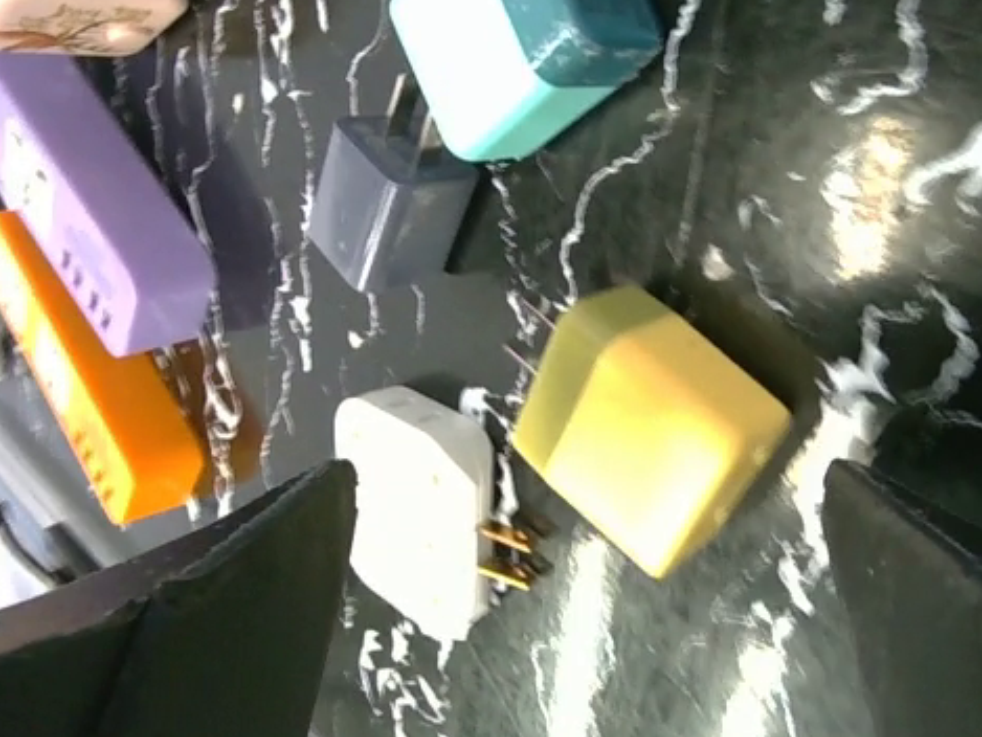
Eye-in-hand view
Input: If the robot turned its wrist camera as little as possible so that the socket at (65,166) ended up dead centre, would it turn left or right?
Output: left
Input: If someone named the wrong side of the socket for the yellow plug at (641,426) from the camera's view, which side would the error say: right or left?
Output: left
Input: If the gripper always grabs whichever remaining object is closest to the camera, would it grab the socket earlier than the yellow plug?
Output: no
Input: Which direction should the yellow plug be pushed, toward the camera or away from the camera, so it ends up the same distance from the lens as the socket?
Output: away from the camera
Input: To fix the centring error on the yellow plug, should the camera be rotated right or left?
Output: right
